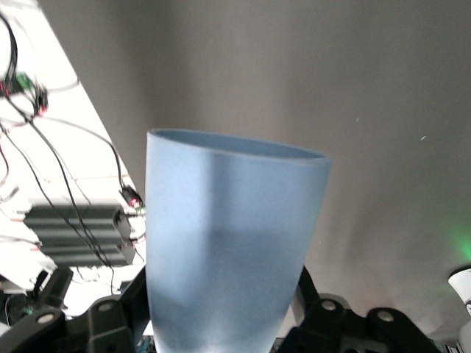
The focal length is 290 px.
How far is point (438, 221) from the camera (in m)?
0.748
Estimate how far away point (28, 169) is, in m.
0.659
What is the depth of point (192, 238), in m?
0.099
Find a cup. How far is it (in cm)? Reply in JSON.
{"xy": [232, 235], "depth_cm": 9.5}
